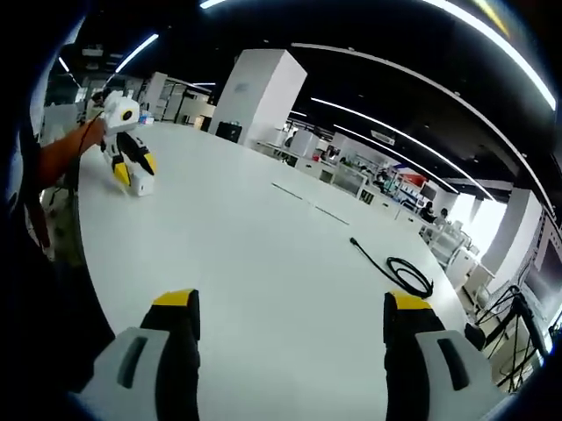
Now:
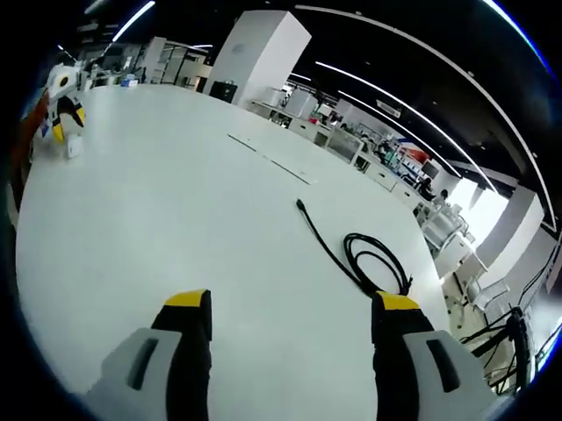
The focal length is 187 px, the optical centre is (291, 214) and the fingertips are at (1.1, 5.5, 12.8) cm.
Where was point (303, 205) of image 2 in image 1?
[356, 241]
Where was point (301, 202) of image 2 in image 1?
[354, 239]
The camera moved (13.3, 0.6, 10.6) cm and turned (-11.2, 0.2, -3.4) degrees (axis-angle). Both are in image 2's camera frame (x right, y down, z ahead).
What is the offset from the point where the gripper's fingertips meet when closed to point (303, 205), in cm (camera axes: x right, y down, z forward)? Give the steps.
Match in image 1: (356, 241)
Lens distortion: too large to triangulate
Depth ≈ 32.6 cm
Right of the camera = (x - centre x) · depth / focal length = (303 - 291) · 32.6 / 187 = 2.1 cm
Down from the camera = (y - centre y) · depth / focal length = (205 - 214) · 32.6 / 187 = -1.6 cm
Offset = (right, down, depth) - fingertips = (2.1, -1.6, 32.6) - (1.1, 5.5, 12.8) = (1.0, -7.1, 19.8) cm
Between the fingers? no
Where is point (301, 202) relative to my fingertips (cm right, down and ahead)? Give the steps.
Match in image 1: (354, 239)
Lens distortion: too large to triangulate
Depth ≈ 33.3 cm
Right of the camera = (x - centre x) · depth / focal length = (301 - 291) · 33.3 / 187 = 1.8 cm
Down from the camera = (y - centre y) · depth / focal length = (202 - 214) · 33.3 / 187 = -2.1 cm
Offset = (right, down, depth) - fingertips = (1.8, -2.1, 33.3) - (1.1, 5.5, 12.8) = (0.7, -7.6, 20.5) cm
Between the fingers? no
